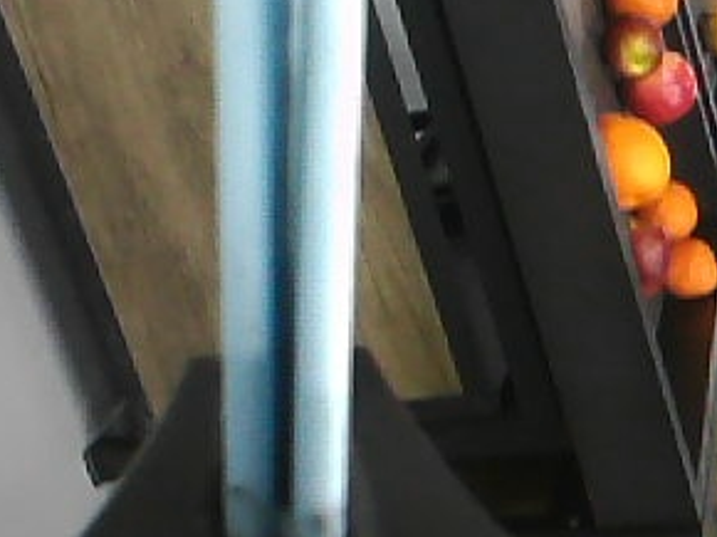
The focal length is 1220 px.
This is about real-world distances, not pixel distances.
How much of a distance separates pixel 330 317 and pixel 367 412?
0.023 m

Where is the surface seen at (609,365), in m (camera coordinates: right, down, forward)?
(0.241, 0.091, 1.222)

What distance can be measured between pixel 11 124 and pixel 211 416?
148.8cm

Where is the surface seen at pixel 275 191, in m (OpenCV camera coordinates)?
(-0.006, -0.006, 0.090)

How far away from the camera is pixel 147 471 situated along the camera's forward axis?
100 millimetres

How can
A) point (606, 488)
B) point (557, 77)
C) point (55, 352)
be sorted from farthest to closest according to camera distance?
point (55, 352)
point (606, 488)
point (557, 77)

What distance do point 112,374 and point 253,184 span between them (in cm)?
153.3

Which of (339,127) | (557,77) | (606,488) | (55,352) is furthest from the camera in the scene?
(55,352)

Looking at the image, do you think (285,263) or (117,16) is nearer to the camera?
(285,263)

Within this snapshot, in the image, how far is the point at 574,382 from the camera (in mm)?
1255

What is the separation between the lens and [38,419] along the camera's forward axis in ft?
4.661

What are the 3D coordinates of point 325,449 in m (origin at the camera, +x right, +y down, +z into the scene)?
(-0.003, 0.014, 0.095)

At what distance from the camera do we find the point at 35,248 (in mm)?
1514

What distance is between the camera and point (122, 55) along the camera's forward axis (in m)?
1.205

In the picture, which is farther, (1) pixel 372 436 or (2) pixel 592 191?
(2) pixel 592 191

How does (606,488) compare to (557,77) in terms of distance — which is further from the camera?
(606,488)

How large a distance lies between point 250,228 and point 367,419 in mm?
24

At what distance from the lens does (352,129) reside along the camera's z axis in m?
0.091

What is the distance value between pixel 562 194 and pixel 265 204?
103.7cm

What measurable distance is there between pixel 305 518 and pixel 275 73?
3.2cm

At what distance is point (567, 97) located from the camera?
1059 mm

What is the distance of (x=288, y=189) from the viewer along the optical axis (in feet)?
0.295

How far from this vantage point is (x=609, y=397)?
1241mm
